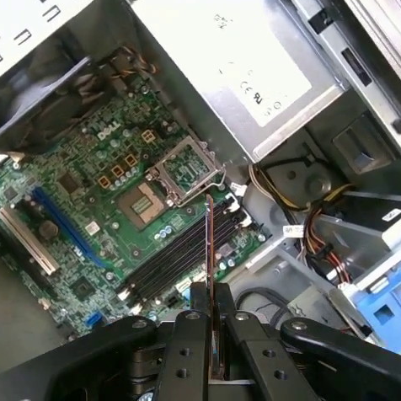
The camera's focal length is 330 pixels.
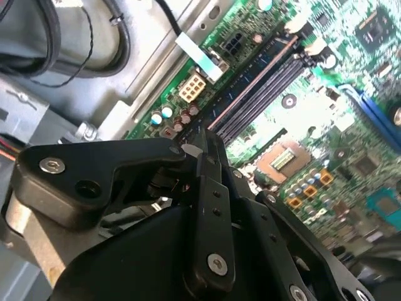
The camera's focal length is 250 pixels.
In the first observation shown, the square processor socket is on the left.
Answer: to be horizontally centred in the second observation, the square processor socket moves left.
